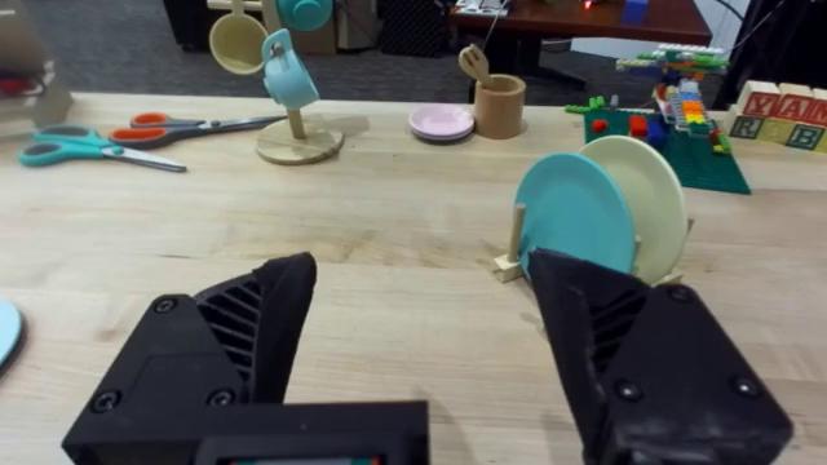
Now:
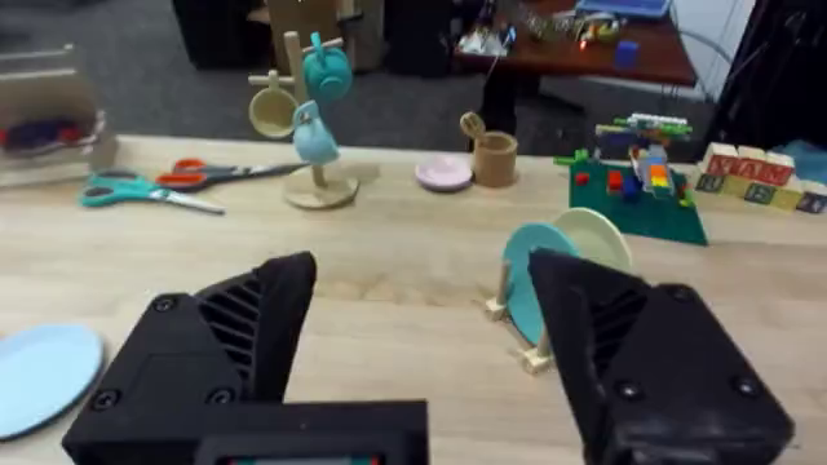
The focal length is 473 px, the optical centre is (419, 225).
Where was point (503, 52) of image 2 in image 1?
[502, 12]
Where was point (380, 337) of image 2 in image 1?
[368, 304]
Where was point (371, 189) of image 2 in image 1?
[358, 142]
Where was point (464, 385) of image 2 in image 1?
[471, 358]
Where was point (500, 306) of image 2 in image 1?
[512, 264]
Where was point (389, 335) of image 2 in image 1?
[379, 301]
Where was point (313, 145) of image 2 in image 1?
[285, 80]
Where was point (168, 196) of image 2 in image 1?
[123, 154]
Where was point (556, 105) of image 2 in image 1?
[556, 79]
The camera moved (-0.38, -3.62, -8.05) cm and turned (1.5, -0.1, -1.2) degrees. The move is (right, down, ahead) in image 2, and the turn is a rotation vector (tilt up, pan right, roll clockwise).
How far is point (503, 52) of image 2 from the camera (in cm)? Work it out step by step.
In image 1: (502, 12)
Lens distortion: small
Without the rotation = (502, 12) rotated by (-1.5, 0.1, 1.2) degrees = (506, 28)
Parallax in y = 28 - 52 = -24 px
Pixels from centre = 28 - 225 = -197 px
Depth = (focal length * move down - pixels from centre * move ahead) / parallax = (473 * (-3.62) - (-197) * (-8.05)) / (-24) = (-1712.26 - 1585.85) / (-24) = -3298.11 / (-24) = 137.4 cm
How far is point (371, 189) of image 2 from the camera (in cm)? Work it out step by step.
In image 1: (358, 142)
Lens distortion: small
Without the rotation = (358, 142) rotated by (-1.5, 0.1, 1.2) degrees = (361, 153)
Parallax in y = 153 - 189 = -36 px
Pixels from centre = 153 - 225 = -72 px
Depth = (focal length * move down - pixels from centre * move ahead) / parallax = (473 * (-3.62) - (-72) * (-8.05)) / (-36) = (-1712.26 - 579.6) / (-36) = -2291.86 / (-36) = 63.7 cm
